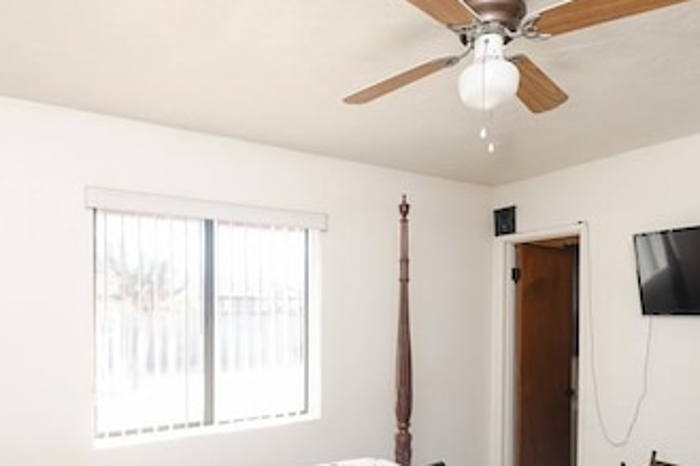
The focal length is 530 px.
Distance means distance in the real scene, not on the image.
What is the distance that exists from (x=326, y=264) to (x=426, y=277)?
0.75 metres

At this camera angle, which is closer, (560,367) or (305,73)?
(305,73)

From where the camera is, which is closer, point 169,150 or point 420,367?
point 169,150

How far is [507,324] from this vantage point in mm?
3698

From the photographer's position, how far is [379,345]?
10.8ft

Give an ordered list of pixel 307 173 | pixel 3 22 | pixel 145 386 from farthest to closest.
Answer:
pixel 307 173 → pixel 145 386 → pixel 3 22

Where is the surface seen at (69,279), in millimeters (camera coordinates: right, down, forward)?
(-1292, 236, 2470)

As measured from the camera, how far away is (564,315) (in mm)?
3963

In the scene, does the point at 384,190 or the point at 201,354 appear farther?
the point at 384,190

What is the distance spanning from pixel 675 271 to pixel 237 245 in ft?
7.65

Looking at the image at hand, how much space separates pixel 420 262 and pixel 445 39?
1835mm

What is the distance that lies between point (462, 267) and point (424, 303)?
435 millimetres

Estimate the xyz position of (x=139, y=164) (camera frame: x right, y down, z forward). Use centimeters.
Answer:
(-103, -31, 270)

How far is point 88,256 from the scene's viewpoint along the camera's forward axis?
2.52 meters

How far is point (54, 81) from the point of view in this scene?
2.28 metres

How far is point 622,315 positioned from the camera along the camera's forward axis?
3001 mm

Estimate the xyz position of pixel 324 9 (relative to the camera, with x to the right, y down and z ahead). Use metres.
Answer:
(-0.07, -0.65, 1.71)

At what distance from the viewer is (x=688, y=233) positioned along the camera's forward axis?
261 centimetres

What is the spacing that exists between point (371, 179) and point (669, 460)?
2.35 metres

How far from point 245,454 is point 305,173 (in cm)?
163

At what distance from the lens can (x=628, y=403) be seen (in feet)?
9.53

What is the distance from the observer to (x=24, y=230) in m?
2.40

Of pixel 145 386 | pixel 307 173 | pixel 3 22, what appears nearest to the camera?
pixel 3 22
